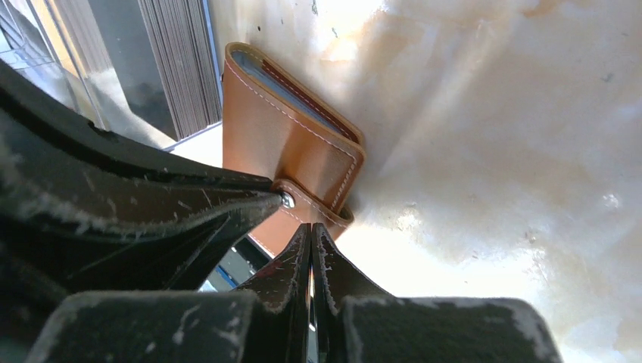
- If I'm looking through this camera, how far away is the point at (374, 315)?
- 0.032 metres.
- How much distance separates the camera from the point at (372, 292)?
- 0.076 metres.
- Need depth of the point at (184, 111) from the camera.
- 0.162 metres.
